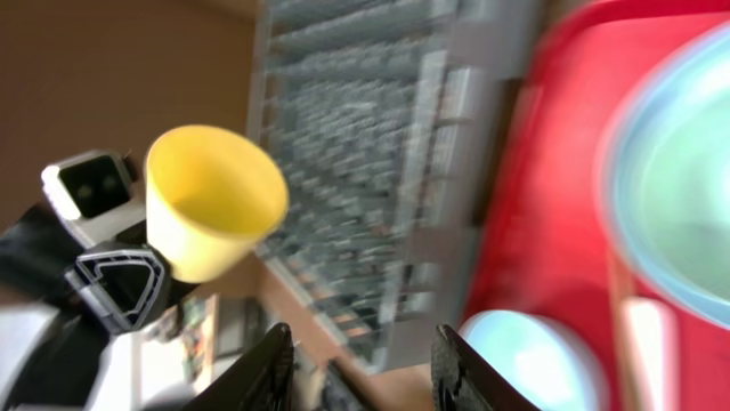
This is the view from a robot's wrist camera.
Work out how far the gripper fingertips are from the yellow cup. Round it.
Around 17 cm, I'd say.
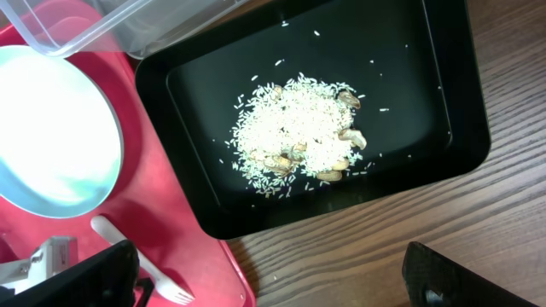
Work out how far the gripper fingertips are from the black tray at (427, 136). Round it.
Around 23 cm, I'd say.
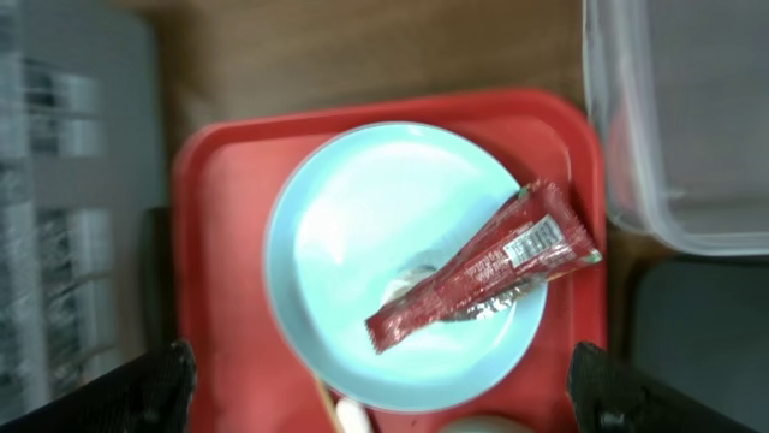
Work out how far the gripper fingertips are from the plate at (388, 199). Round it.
Around 18 cm, I'd say.
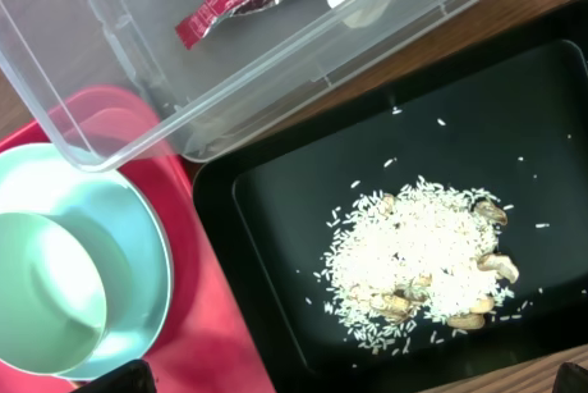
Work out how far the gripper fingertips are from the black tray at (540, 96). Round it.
Around 24 cm, I'd say.
